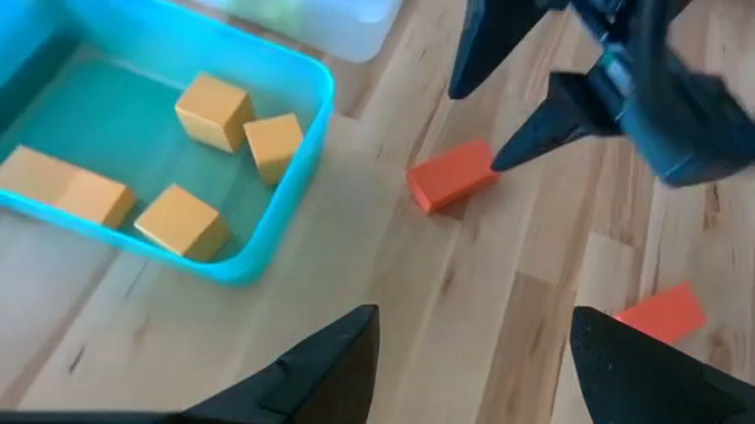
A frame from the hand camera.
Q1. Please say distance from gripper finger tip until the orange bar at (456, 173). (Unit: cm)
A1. 19.7

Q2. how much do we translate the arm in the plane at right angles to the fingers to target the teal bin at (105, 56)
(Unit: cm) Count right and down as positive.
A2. [-22.9, -7.6]

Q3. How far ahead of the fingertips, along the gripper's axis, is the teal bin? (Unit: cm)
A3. 21.3

